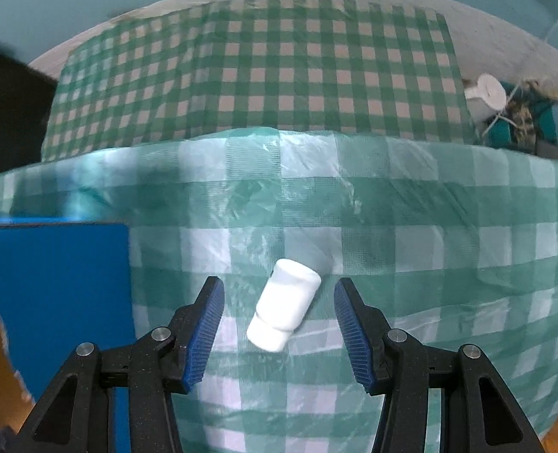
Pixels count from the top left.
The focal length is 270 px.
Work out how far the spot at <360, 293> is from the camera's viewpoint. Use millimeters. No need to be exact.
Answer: 159 millimetres
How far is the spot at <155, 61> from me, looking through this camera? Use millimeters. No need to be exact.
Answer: 528 millimetres
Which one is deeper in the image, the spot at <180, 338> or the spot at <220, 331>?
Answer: The spot at <220, 331>
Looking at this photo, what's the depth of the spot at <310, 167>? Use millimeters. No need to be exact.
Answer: 158 millimetres
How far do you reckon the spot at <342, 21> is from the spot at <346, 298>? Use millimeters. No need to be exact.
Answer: 627 millimetres
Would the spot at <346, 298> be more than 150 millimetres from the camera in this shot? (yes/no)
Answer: No
